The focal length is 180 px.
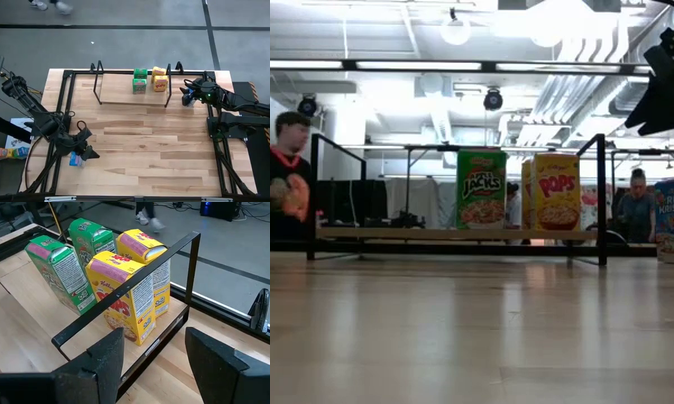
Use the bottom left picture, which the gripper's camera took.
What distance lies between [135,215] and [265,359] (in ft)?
10.269

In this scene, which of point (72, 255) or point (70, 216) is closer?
point (72, 255)

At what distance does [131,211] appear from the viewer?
316.3 centimetres

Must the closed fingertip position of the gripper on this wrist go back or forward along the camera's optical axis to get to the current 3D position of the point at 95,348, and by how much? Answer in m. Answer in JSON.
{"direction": "back", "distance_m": 0.033}

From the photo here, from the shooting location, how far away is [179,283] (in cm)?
173.2

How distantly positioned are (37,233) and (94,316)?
67.9 centimetres

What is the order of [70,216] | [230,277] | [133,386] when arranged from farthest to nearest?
1. [70,216]
2. [230,277]
3. [133,386]

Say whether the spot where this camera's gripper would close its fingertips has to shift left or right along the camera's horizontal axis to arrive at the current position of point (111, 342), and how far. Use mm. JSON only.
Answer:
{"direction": "left", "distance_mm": 24}

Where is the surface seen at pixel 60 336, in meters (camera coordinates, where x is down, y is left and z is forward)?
(0.025, 0.057, 0.140)

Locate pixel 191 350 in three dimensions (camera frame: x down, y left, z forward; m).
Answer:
(0.025, -0.029, 0.094)

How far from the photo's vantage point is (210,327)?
33.7 centimetres

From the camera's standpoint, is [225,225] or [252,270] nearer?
[252,270]

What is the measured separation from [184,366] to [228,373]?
0.821ft

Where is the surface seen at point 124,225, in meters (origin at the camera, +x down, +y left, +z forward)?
(-1.193, 0.167, 2.800)

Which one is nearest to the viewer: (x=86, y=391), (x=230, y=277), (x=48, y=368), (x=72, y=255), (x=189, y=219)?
(x=86, y=391)

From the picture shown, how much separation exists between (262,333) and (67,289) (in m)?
0.325

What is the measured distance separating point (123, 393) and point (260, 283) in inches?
69.72

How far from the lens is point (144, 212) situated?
2.778 meters

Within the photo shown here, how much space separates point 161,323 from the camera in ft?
0.988

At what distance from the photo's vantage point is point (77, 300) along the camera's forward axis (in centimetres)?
30.6

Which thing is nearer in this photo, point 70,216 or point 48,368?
point 48,368

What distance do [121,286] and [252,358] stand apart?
123 mm

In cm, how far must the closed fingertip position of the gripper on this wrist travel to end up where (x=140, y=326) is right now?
14.1

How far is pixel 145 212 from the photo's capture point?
2.779 meters

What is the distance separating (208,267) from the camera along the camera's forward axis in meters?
1.847

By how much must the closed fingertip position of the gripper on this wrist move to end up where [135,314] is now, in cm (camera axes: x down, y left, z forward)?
(-0.5, 1.2, 11.5)

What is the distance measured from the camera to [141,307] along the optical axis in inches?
8.98
